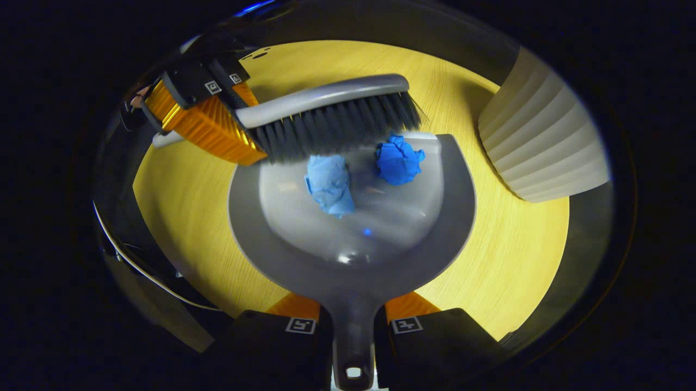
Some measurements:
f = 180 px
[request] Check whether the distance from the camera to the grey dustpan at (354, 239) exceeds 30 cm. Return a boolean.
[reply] False
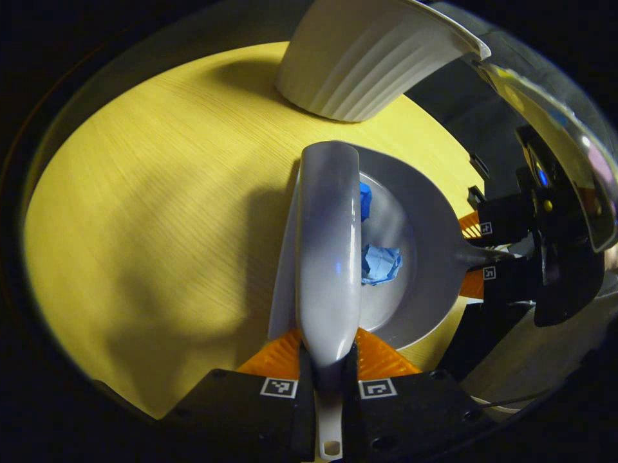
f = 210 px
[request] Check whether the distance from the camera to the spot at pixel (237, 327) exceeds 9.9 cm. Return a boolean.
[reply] True
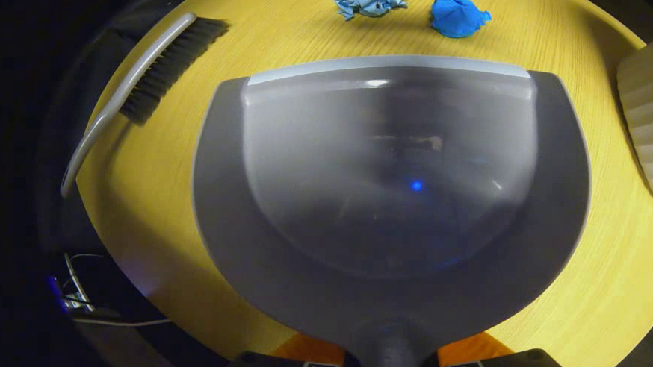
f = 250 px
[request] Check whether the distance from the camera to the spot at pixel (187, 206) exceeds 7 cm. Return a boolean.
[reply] True
